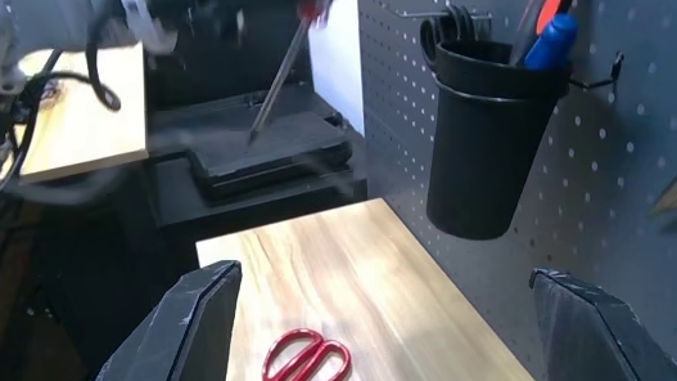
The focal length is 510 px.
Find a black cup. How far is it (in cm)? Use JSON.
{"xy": [497, 106], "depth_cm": 28.4}
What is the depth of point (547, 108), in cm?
29.2
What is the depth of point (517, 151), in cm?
30.4
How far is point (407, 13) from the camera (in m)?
0.558
